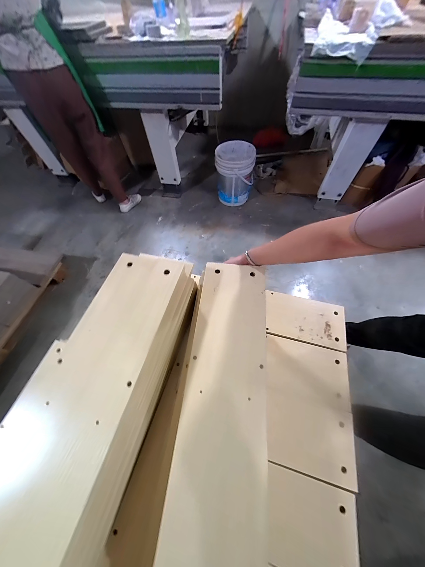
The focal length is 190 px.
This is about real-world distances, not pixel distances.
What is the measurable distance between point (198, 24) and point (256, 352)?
2.434 metres

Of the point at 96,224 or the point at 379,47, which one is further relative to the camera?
the point at 96,224

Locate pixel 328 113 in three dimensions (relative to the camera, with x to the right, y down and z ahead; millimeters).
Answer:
(742, -1086, 1185)

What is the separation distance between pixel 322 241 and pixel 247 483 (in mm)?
463

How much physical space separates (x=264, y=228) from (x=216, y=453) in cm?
150.1

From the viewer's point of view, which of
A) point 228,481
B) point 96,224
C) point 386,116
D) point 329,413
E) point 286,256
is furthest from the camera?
point 96,224

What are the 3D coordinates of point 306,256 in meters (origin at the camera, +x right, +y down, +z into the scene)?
(0.208, -0.059, 0.411)

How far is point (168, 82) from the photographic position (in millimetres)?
1121

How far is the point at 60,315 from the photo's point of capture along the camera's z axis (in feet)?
4.470

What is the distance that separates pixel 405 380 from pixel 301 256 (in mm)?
1117

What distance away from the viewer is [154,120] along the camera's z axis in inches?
52.71

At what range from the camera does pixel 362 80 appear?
101.0 centimetres

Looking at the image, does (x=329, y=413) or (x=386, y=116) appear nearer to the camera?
(x=329, y=413)

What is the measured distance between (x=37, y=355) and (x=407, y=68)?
2749 mm

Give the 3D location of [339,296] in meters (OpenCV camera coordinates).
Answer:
(0.835, 0.083, 1.223)

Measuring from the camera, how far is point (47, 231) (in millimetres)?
1776

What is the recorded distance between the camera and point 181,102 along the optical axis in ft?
3.970

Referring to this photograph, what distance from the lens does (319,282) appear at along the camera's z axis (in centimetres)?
126.0

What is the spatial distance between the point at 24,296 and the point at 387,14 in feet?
8.156

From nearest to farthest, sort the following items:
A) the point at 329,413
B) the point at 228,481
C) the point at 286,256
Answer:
the point at 228,481, the point at 286,256, the point at 329,413

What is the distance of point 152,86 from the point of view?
3.824 ft

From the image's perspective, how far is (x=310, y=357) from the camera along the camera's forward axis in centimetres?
61.5
